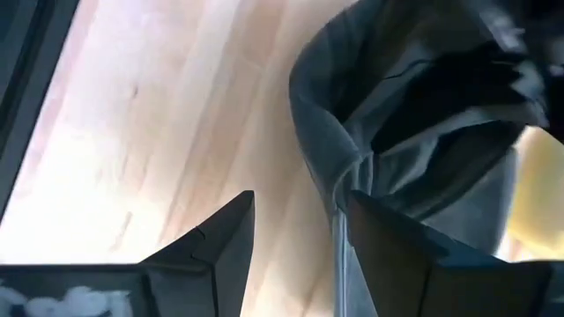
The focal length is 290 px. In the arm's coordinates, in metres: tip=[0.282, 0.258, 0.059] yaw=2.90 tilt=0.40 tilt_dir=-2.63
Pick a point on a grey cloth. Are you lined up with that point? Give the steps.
Grey cloth: at (443, 180)
Spot straight below the gripper: (264, 179)
Error right in the picture ≈ 0.114 m
Error up in the picture ≈ -0.003 m
Picture right, in the arm's axes = (cos(yaw), sin(yaw)) = (cos(2.90), sin(2.90)) = (-0.971, 0.239)
Picture up, in the arm's axes = (-sin(yaw), cos(yaw)) = (-0.239, -0.971)
Move = error right × picture right + error up × picture up = 0.114 × (-0.971, 0.239) + (-0.003) × (-0.239, -0.971) = (-0.110, 0.030) m
Goal = tip + move = (0.282, 0.258) + (-0.110, 0.030) = (0.172, 0.288) m
Distance to move = √((-0.110)² + 0.030²) = 0.114 m
Lined up (within 0.02 m)? 0.114 ≥ 0.02, so no
